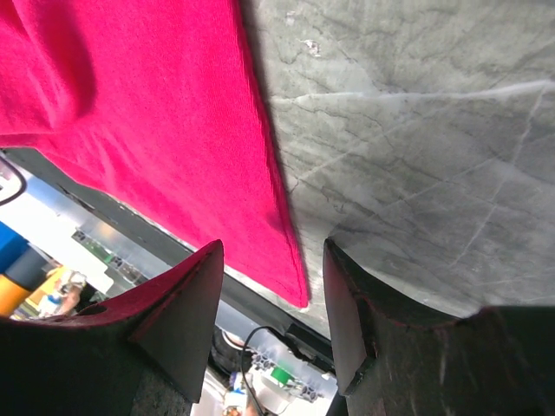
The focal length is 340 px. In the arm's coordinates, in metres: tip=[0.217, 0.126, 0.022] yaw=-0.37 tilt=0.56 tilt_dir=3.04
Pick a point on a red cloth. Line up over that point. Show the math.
Red cloth: at (133, 93)
Going straight down, the gripper lands at: (285, 229)
Gap right in the picture ≈ -0.072 m
Gap up in the picture ≈ 0.045 m
Picture right, in the arm's axes = (cos(yaw), sin(yaw)) = (cos(-0.37), sin(-0.37)) = (0.932, -0.362)
Picture up, in the arm's axes = (-sin(yaw), cos(yaw)) = (0.362, 0.932)
Move = gap right · picture right + gap up · picture up = -0.072 · (0.932, -0.362) + 0.045 · (0.362, 0.932) = (-0.051, 0.068) m
Target = tip + move = (0.217, 0.126) + (-0.051, 0.068) = (0.166, 0.194) m
Distance to move = √((-0.051)² + 0.068²) = 0.085 m
Lined up to begin with (within 0.02 m)? 0.085 ≥ 0.02, so no
